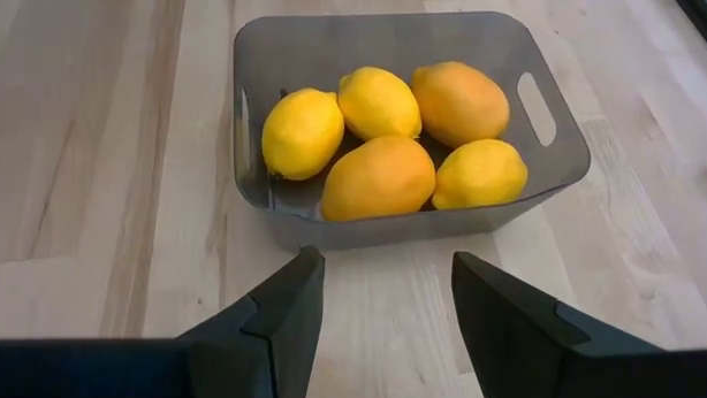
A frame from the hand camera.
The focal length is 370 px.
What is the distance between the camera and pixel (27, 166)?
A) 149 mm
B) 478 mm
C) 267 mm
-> C)
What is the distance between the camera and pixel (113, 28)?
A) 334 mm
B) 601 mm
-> A)
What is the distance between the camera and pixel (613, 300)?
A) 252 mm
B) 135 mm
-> A)
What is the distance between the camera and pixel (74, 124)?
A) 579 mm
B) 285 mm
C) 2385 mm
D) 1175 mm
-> B)
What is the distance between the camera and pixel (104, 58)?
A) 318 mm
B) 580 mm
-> A)
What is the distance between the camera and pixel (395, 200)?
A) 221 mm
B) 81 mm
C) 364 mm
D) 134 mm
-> A)
